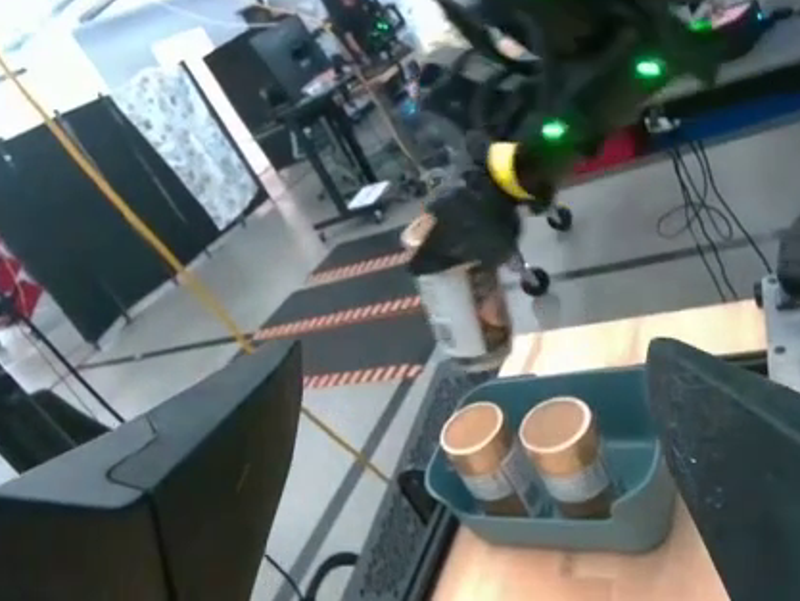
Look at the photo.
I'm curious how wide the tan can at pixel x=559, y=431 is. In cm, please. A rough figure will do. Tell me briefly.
Just about 5cm.
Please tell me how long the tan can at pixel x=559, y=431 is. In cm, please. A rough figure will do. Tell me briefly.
9cm or so.
